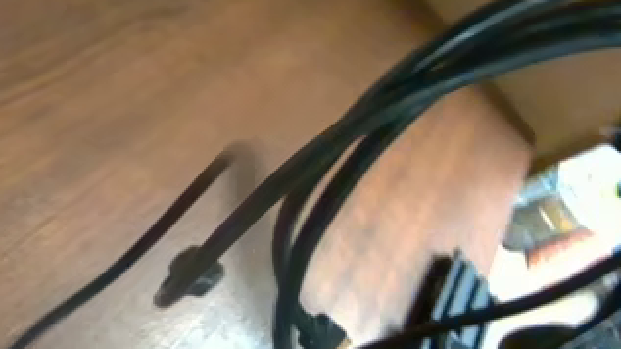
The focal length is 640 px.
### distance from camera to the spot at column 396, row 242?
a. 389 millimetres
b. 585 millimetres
b

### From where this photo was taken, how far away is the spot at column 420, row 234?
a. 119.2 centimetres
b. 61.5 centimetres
b

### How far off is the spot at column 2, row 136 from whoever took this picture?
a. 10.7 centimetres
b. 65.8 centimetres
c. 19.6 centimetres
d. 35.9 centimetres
d

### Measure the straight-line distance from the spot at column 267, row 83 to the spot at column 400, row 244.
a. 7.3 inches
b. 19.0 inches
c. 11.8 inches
a

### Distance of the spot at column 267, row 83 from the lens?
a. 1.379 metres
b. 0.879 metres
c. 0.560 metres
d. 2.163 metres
c

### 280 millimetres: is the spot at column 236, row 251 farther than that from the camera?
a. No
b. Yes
b

